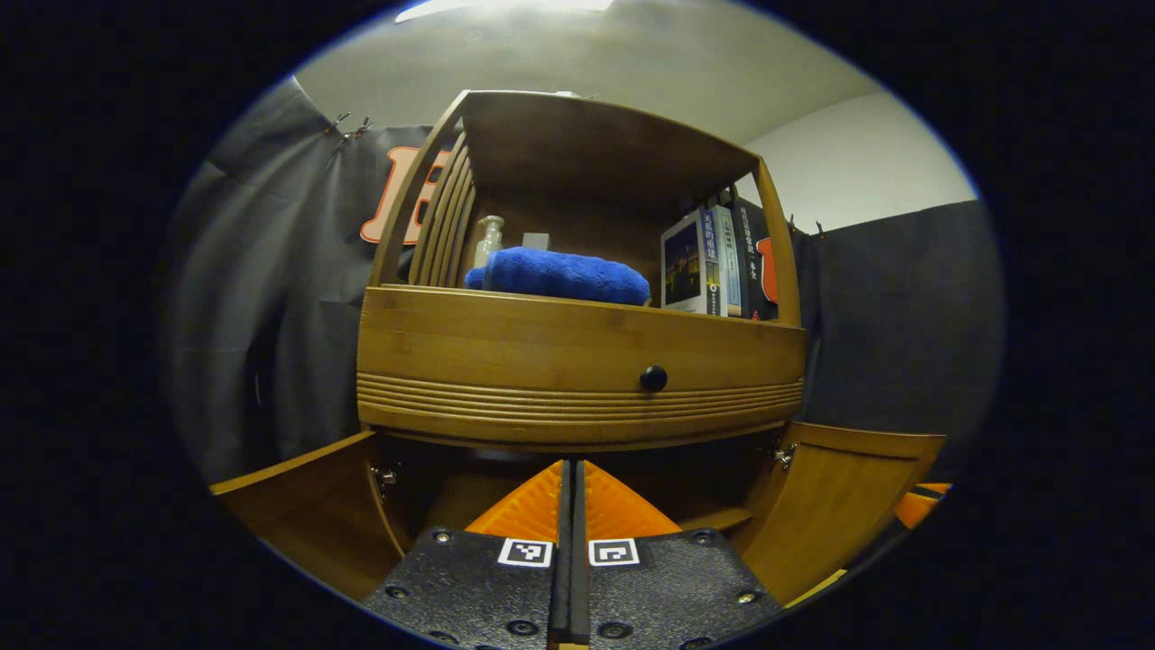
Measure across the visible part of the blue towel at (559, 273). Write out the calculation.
Actual size ≈ 17.1 cm
Endpoints: (486, 266), (647, 283)
Apparent size = √((647 − 486)² + (283 − 266)²) = 162 px
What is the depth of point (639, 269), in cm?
65.9
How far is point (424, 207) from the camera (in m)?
0.589
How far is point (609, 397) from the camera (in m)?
0.247
